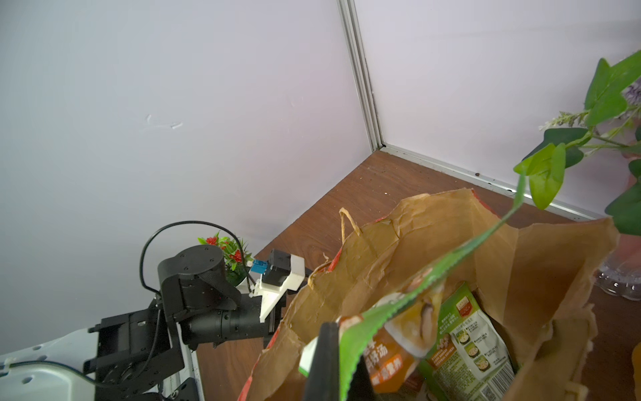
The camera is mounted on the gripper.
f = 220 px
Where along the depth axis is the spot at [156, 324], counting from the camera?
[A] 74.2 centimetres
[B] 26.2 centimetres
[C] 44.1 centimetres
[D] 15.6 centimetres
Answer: B
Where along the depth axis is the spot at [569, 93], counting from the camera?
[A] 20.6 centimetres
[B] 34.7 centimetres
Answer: B
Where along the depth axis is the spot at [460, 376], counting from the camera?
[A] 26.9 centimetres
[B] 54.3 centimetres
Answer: A
